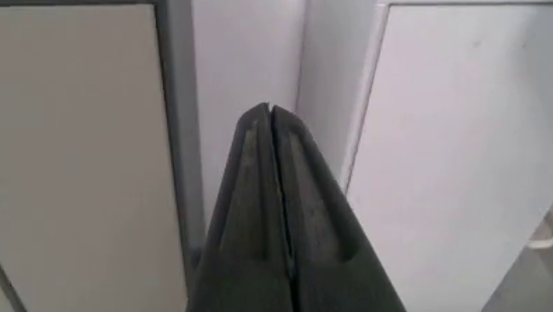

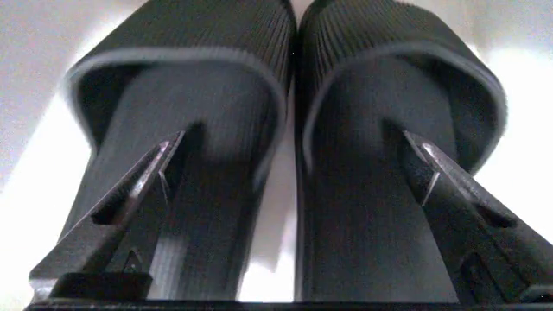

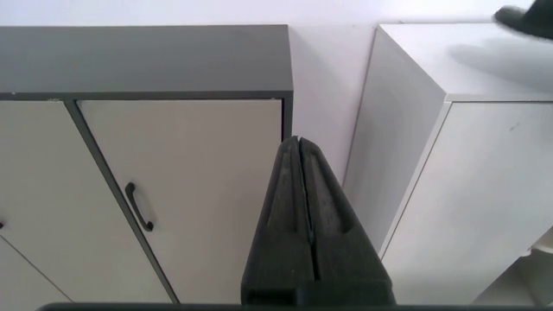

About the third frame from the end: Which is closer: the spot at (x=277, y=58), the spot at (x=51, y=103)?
The spot at (x=51, y=103)

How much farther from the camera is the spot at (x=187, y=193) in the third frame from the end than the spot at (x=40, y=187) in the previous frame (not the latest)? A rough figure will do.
12 inches

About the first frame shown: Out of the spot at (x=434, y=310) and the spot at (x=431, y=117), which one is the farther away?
The spot at (x=434, y=310)

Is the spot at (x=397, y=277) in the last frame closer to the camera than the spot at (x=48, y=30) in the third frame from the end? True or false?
False

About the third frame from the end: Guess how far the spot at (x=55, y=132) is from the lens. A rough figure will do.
16 inches

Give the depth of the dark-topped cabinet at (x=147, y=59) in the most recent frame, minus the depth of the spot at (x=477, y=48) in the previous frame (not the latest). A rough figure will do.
7 inches

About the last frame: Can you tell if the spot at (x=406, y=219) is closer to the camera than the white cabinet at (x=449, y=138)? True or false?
False

